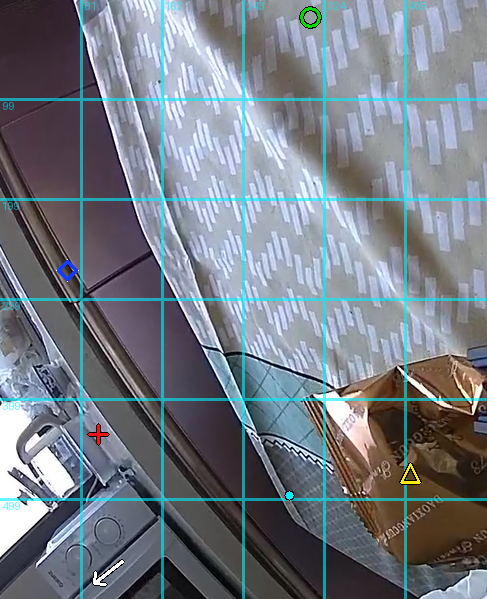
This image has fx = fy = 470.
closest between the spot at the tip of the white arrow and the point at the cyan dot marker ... the point at the cyan dot marker
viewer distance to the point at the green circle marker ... 6.3 in
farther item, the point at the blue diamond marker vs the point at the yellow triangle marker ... the point at the blue diamond marker
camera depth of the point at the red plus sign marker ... 31.9 in
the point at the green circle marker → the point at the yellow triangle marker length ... 6.8 in
